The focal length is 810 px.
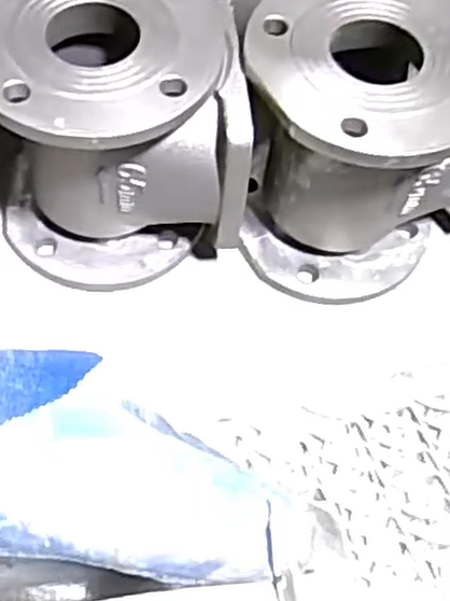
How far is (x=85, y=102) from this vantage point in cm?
52.1

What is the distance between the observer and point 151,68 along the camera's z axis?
1.766 ft

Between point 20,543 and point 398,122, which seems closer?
point 20,543

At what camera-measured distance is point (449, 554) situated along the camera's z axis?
394 millimetres

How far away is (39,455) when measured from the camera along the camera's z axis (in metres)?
0.18

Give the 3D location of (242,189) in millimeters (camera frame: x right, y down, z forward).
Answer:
(13, -81, 588)

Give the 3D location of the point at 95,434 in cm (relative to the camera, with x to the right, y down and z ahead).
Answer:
(-3.1, 3.1, 19.1)

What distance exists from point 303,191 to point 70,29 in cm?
20.8

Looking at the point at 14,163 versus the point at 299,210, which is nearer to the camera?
the point at 299,210

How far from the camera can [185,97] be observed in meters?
0.53

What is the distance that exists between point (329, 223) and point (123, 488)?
486 mm

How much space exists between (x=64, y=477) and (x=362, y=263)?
1.748ft

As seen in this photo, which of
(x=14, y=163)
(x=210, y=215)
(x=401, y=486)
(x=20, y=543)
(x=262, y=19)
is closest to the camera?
(x=20, y=543)

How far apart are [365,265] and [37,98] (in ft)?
1.02

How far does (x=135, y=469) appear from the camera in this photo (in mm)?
190

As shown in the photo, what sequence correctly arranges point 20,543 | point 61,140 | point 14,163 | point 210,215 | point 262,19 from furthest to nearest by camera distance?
1. point 14,163
2. point 210,215
3. point 262,19
4. point 61,140
5. point 20,543

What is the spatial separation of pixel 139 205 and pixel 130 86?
11.7cm

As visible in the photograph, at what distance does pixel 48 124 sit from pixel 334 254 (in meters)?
0.28

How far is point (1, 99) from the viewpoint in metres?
0.52

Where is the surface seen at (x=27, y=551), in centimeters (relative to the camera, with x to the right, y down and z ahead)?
(-4.4, 5.6, 18.2)

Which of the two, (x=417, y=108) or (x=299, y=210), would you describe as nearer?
(x=417, y=108)

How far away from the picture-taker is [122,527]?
18.4 centimetres

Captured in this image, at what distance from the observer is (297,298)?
687mm
